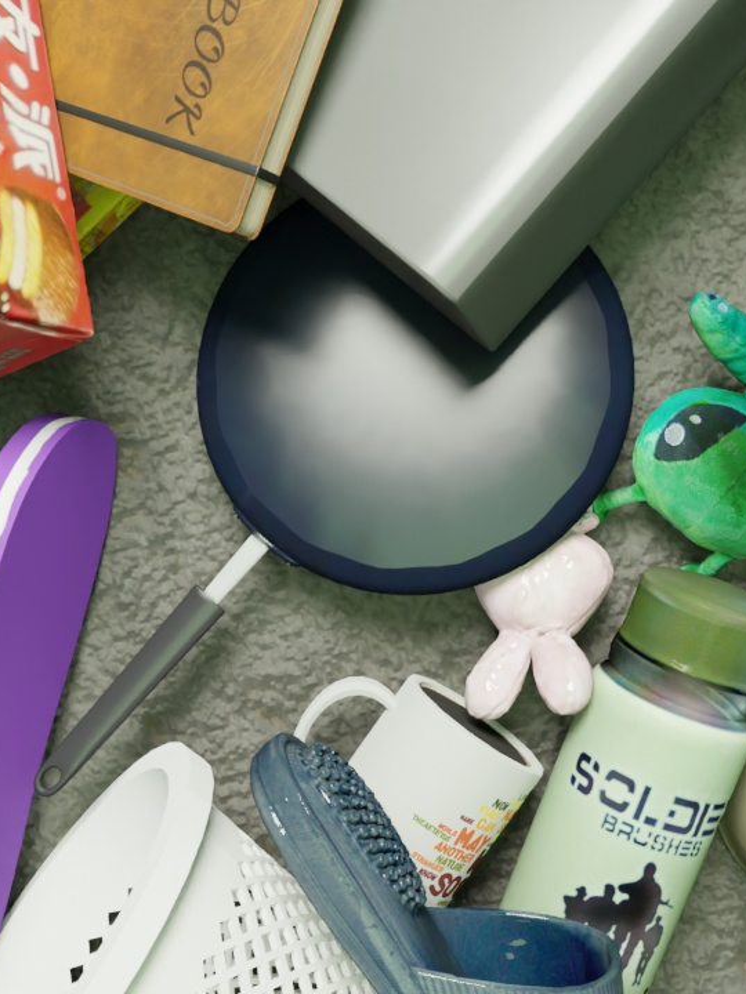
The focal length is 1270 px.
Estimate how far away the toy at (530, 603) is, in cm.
58.0
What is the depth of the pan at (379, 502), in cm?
57.6
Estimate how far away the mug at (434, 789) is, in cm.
58.7
